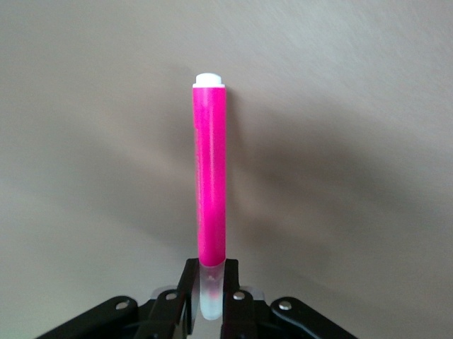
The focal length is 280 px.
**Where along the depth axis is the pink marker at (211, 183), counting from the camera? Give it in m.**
0.132

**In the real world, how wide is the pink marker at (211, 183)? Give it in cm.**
1.4

